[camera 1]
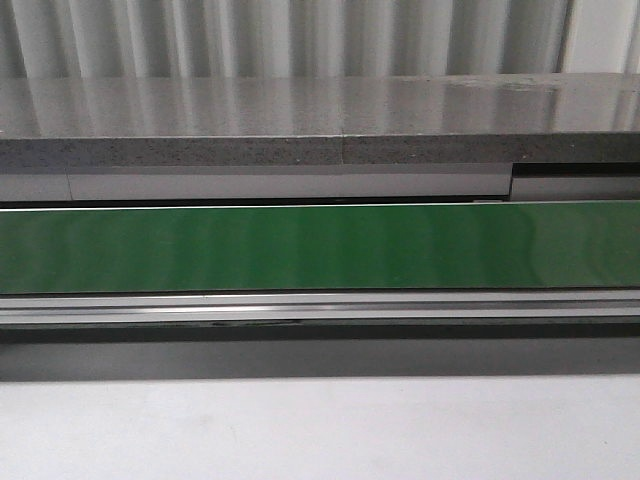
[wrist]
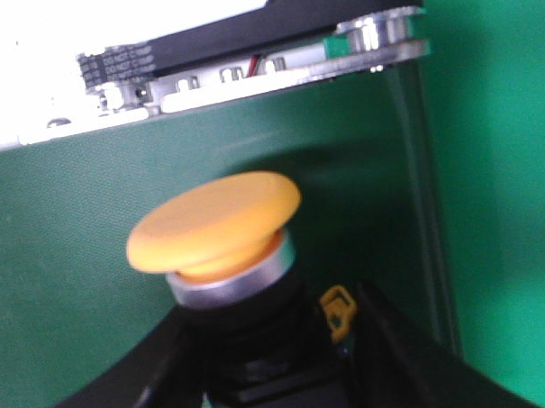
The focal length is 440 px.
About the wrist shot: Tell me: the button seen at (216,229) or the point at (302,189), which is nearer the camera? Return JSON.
{"answer": "button seen at (216,229)"}

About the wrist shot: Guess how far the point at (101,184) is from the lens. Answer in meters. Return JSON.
{"answer_m": 0.14}

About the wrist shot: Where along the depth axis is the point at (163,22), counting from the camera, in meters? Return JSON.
{"answer_m": 0.19}

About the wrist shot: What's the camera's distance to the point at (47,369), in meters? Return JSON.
{"answer_m": 0.16}

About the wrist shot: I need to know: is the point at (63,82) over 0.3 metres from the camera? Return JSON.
{"answer": false}

